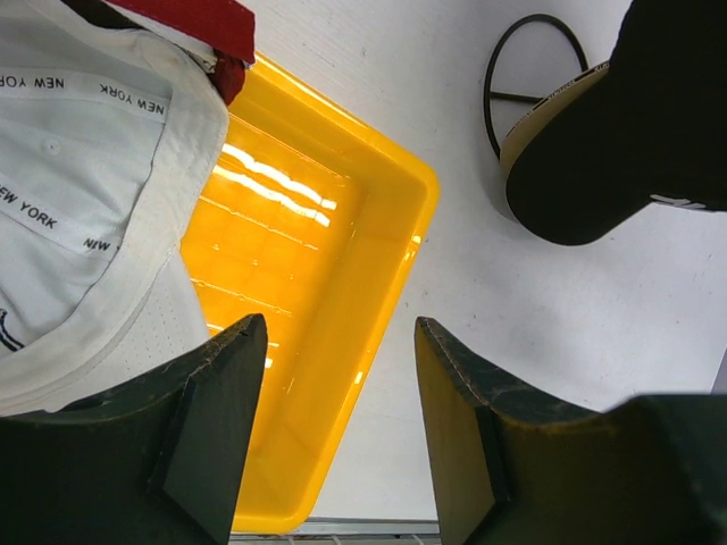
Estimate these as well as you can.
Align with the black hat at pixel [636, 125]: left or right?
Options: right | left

right

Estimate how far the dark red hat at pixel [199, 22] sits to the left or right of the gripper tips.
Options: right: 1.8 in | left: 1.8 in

left: 1.8 in

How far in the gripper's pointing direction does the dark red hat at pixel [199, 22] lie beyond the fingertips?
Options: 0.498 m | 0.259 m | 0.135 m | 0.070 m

0.070 m

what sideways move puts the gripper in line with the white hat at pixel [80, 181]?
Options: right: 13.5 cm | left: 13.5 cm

left: 13.5 cm

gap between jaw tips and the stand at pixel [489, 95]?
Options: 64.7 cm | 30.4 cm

30.4 cm

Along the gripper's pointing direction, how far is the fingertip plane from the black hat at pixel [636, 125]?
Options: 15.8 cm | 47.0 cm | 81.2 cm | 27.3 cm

15.8 cm

